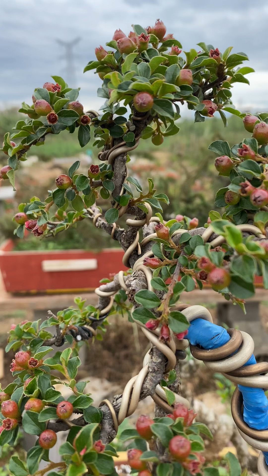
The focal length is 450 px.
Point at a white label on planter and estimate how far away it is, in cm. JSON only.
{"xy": [68, 264], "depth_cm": 97.8}
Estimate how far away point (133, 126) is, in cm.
39.8
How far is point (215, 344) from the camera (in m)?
0.386
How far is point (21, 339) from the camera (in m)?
0.475
